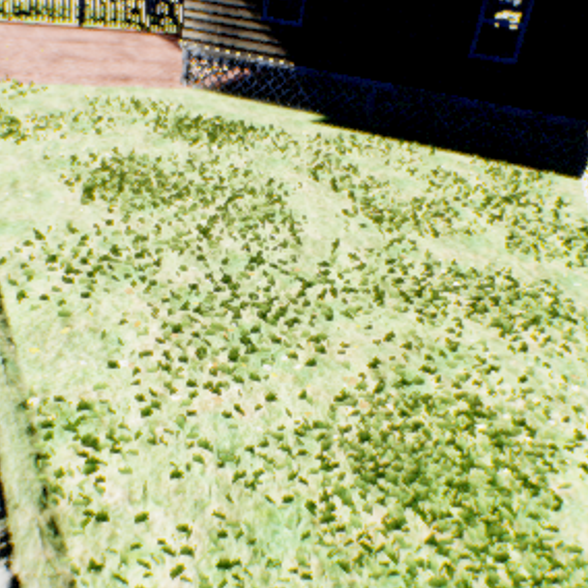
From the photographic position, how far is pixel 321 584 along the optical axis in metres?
4.43

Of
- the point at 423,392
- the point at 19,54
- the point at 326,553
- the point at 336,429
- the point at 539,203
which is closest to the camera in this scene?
the point at 326,553

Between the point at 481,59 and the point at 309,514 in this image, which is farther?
the point at 481,59

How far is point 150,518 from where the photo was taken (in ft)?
15.2

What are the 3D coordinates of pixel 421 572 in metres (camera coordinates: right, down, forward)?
(0.86, 1.91, 4.66)

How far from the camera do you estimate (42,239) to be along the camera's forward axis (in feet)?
26.8

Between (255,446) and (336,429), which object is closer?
(255,446)

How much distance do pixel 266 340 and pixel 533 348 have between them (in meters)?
3.12

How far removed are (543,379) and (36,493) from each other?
514 centimetres

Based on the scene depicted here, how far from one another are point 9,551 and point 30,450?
0.96 m

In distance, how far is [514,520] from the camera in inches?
207

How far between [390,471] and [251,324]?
2.39 meters

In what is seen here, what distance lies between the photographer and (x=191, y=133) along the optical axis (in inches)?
530

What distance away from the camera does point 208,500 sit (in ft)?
16.1

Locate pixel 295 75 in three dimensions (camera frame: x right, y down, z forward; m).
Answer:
(-0.02, -5.48, 16.52)

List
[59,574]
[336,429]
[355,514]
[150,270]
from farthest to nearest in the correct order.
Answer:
[150,270] > [336,429] > [355,514] > [59,574]

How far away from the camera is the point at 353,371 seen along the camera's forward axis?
6709 mm

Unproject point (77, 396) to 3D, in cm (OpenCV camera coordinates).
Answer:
(-190, 89, 566)

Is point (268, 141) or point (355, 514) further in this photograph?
point (268, 141)

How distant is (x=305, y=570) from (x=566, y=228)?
8.79 meters

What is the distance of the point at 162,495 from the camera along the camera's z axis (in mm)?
4851

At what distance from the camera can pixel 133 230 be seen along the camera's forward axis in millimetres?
8752

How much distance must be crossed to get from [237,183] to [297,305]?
164 inches
